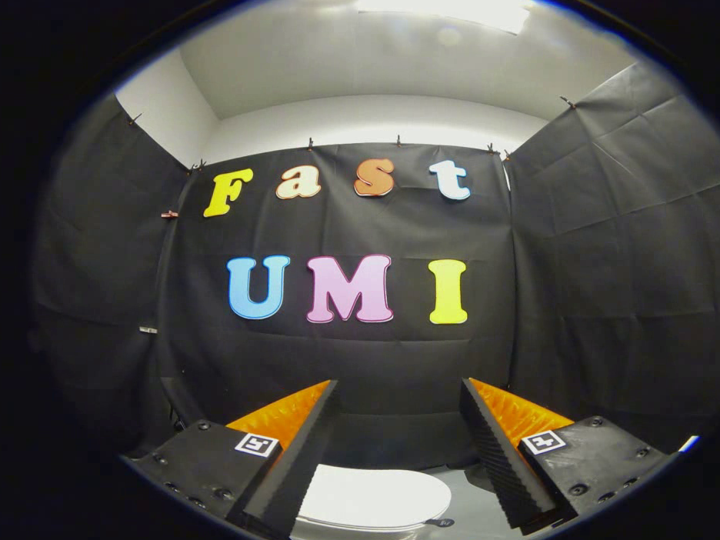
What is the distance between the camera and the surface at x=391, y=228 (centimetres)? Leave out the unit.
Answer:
108.4
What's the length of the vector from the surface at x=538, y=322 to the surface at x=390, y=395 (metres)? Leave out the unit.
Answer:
0.693
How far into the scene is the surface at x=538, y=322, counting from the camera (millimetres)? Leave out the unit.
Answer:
818
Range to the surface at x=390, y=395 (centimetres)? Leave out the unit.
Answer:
86.9
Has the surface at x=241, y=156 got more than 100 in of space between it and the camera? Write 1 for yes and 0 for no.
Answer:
0
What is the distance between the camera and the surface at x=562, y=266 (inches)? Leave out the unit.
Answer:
28.3
